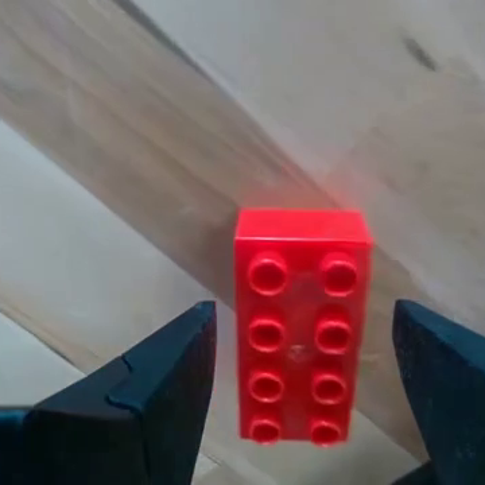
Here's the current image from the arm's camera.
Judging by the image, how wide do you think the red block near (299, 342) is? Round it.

3 cm

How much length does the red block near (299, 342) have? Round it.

It comes to about 6 cm.

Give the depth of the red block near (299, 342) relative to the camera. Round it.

11 cm.

